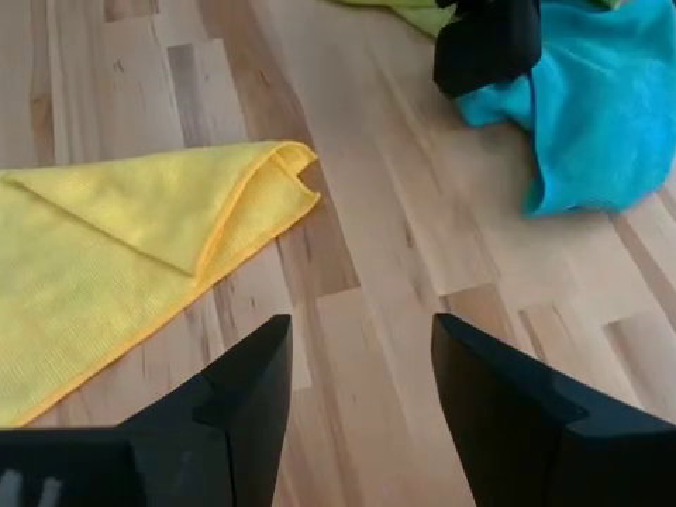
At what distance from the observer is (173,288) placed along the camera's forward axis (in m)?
0.27

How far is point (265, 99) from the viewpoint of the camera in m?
0.34

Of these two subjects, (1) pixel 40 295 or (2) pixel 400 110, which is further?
(2) pixel 400 110

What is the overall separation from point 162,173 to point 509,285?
0.773 ft

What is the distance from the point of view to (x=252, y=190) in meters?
0.30

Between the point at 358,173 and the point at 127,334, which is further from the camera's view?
the point at 358,173

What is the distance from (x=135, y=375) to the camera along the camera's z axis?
0.25 m

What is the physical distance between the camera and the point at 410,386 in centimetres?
25.8

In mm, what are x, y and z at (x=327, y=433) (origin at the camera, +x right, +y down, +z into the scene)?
(-6, 97, 245)

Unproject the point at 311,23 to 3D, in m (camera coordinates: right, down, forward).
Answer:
(-0.022, -0.188, 0.370)

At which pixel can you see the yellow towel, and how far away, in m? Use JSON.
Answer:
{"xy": [76, 282], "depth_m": 0.268}

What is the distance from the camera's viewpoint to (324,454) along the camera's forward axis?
24.1 cm

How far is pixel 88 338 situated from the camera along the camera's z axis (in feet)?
0.84

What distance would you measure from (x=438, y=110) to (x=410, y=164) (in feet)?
0.18

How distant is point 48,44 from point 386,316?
0.33 metres

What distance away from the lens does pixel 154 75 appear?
338mm

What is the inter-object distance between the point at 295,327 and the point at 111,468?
23.5 centimetres
